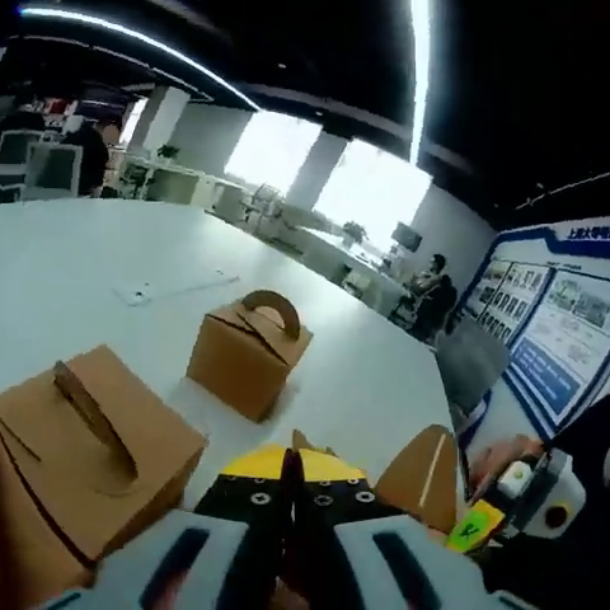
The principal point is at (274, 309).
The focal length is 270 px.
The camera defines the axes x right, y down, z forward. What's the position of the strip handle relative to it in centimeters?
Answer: (-7.8, 3.7, 8.7)
